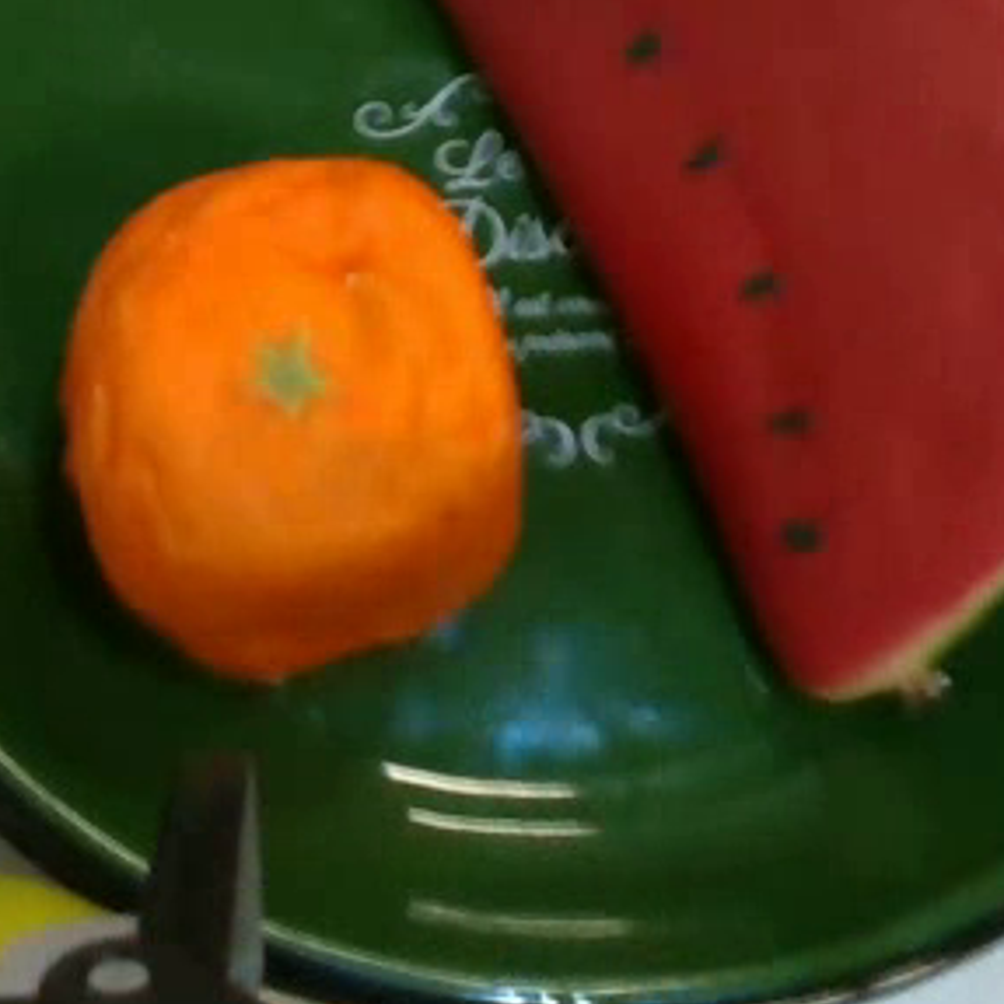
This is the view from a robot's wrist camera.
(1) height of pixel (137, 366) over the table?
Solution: Its height is 4.7 cm.
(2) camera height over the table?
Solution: The camera is at 28.8 cm.
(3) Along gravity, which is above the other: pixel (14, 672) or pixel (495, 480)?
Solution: Pixel (495, 480) is higher.
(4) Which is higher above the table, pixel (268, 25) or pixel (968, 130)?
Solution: It's pixel (968, 130).
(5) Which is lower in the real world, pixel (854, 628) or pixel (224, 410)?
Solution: It's pixel (854, 628).
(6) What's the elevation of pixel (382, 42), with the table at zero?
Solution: It's 0.0 cm up.
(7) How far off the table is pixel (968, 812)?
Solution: It's 1.9 cm up.
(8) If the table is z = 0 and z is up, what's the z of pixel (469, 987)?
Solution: It's 3.0 cm up.
